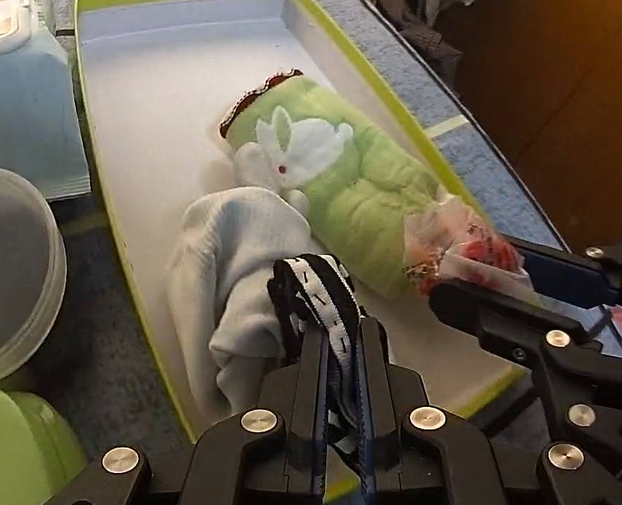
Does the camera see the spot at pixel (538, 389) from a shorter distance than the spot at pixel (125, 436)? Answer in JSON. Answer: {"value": true}
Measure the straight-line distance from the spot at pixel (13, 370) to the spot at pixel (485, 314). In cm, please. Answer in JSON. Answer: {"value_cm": 14.3}
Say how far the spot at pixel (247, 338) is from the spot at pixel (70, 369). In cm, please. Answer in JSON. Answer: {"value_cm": 8.2}
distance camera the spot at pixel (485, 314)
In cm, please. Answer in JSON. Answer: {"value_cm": 13.4}
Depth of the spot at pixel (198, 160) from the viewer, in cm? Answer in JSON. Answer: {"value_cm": 21.4}
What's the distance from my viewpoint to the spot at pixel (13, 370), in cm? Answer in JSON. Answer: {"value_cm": 10.2}
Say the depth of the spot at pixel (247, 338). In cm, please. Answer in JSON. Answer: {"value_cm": 12.5}
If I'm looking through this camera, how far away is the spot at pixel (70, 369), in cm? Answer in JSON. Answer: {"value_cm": 15.1}
